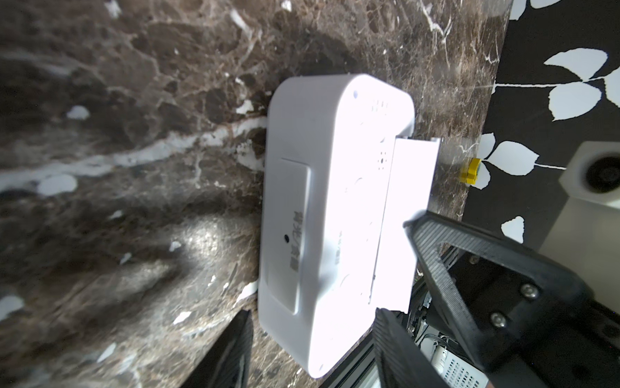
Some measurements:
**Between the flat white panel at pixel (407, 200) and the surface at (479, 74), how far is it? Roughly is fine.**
about 44 cm

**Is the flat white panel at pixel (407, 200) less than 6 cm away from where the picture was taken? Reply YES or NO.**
NO

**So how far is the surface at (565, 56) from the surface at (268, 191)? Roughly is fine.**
about 76 cm

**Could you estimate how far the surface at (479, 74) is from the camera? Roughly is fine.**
about 42 cm

